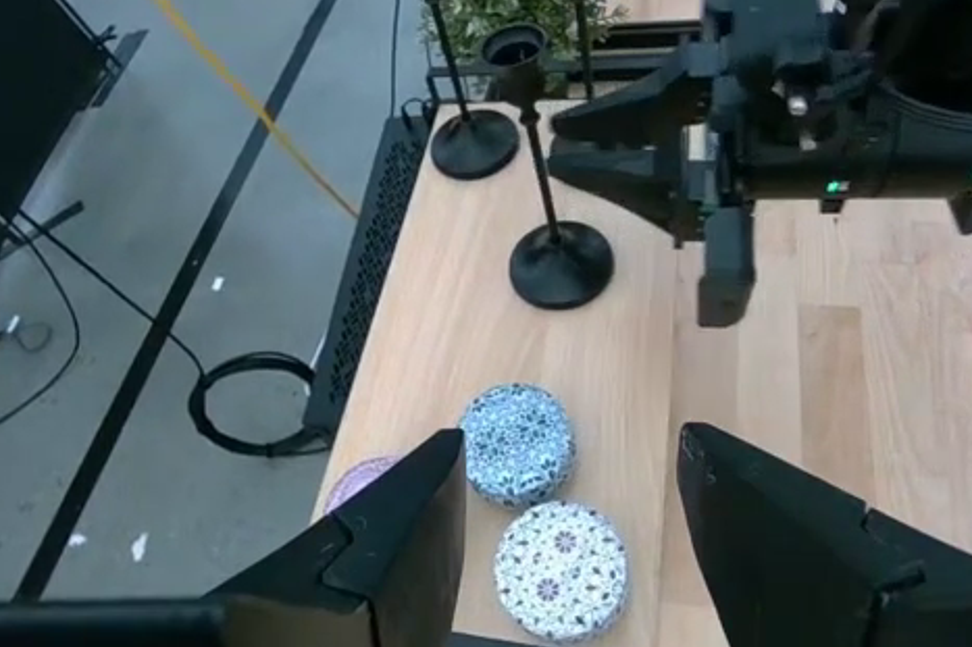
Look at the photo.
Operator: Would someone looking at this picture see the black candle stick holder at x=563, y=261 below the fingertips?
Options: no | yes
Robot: no
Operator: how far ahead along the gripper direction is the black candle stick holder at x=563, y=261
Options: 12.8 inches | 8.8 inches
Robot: 12.8 inches
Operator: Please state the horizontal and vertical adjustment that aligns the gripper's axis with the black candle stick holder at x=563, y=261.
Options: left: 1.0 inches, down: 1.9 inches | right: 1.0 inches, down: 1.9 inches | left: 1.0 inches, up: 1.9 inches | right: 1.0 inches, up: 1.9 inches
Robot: right: 1.0 inches, down: 1.9 inches
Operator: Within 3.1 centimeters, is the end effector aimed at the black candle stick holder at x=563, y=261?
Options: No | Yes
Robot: No
